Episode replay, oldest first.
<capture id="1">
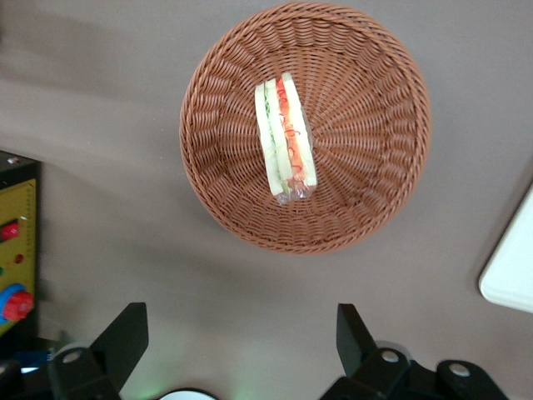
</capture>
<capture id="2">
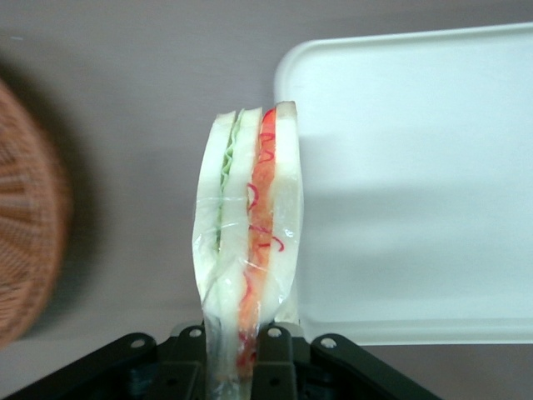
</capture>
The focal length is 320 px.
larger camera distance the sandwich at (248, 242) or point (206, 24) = Point (206, 24).
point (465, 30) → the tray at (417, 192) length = 12.9 centimeters.
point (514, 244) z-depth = 27.7 centimeters.
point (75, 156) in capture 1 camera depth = 45.6 centimeters.
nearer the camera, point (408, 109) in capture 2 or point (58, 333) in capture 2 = Point (408, 109) in capture 2.
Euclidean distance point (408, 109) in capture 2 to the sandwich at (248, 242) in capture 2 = 19.6 centimeters.
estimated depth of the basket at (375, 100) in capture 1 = 39.7 centimeters.
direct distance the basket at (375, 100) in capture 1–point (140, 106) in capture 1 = 30.3 centimeters.
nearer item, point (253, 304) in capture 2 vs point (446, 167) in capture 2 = Point (253, 304) in capture 2.
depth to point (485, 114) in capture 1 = 40.9 centimeters.
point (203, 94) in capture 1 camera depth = 37.7 centimeters.
